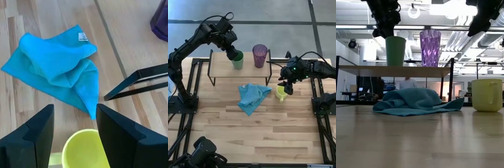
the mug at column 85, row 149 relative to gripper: 0.030 m right, 0.147 m down and 0.115 m forward
